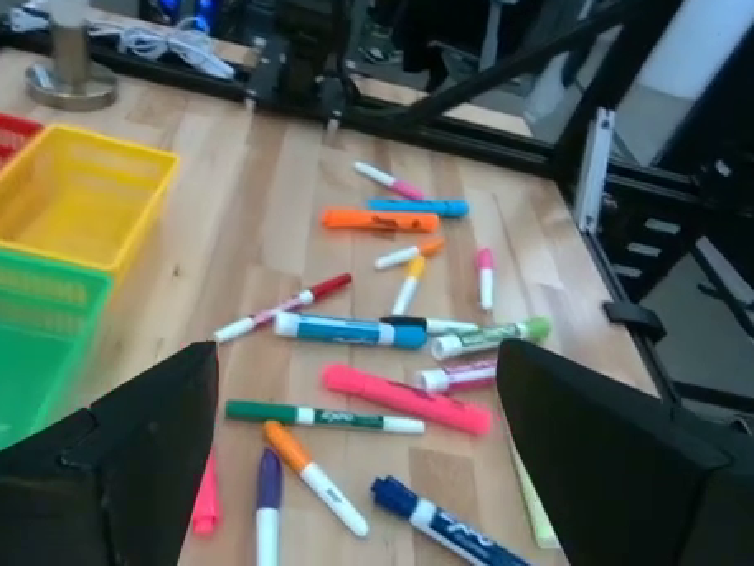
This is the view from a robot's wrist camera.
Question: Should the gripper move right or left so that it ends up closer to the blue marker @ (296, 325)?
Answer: Left.

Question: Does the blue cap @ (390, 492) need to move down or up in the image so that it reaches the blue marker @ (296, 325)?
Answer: Up.

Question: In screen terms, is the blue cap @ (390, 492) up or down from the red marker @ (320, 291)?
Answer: Down.

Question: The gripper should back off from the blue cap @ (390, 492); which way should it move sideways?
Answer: Left.

